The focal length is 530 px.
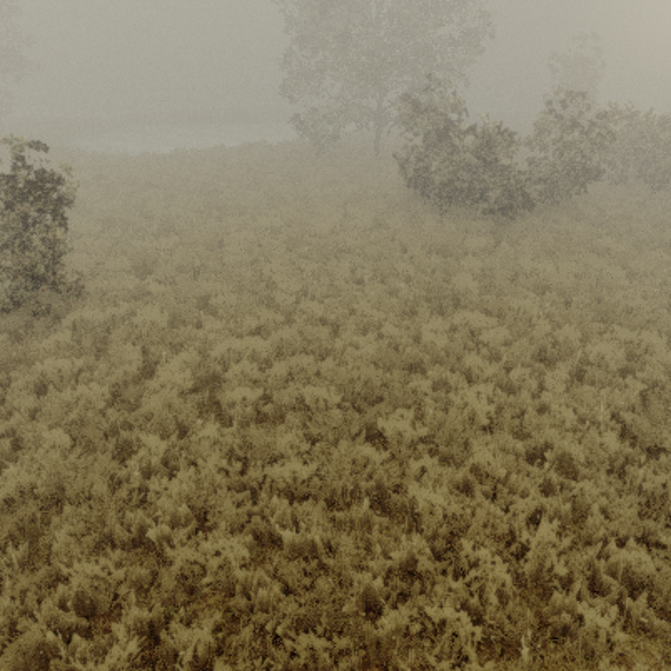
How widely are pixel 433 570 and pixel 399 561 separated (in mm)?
376

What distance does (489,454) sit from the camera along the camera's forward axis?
648 centimetres

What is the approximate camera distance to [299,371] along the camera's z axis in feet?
28.8

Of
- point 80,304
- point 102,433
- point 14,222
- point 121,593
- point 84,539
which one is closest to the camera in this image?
point 121,593

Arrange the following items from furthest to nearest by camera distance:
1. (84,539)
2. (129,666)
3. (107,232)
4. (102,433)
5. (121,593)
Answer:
(107,232) > (102,433) > (84,539) > (121,593) > (129,666)

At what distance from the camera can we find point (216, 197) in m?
19.7

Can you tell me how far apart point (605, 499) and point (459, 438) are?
1.84 m

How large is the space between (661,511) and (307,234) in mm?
12019

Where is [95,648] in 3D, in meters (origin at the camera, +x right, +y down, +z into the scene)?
(-2.04, 2.66, 5.21)

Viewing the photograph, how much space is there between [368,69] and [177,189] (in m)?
11.8

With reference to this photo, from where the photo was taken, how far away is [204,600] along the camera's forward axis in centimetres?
572

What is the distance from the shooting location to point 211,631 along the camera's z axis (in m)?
5.08

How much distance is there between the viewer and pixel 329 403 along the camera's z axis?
777cm

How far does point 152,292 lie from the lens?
11.9m

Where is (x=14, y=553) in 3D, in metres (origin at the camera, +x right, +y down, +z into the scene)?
(-3.21, 2.14, 6.02)

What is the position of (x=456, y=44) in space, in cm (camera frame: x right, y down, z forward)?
(649, -1563, 2646)

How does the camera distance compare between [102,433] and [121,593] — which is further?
[102,433]

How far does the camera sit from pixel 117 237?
51.4 feet

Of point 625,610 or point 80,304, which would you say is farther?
point 80,304

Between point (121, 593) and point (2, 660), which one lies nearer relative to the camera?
point (2, 660)

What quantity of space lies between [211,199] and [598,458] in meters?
16.2
